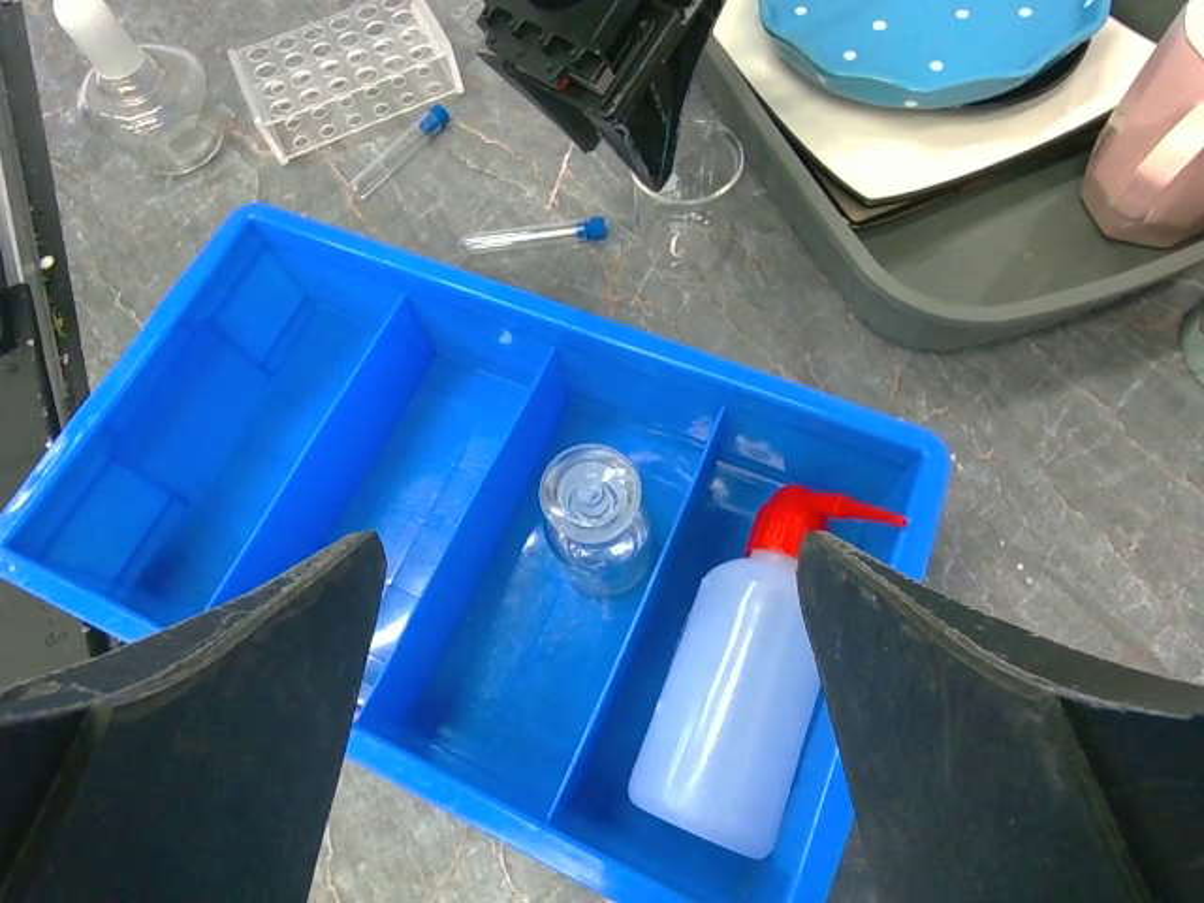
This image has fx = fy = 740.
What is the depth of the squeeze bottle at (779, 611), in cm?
29.2
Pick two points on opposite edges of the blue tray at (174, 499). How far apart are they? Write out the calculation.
Real size ≈ 19.6 cm
Opposite edges: (389, 778), (551, 303)
Size in pixels = √((551 - 389)² + (778 - 303)²) = 502 px
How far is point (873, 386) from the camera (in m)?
0.39
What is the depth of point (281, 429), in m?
0.40
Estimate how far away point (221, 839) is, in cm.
8.6
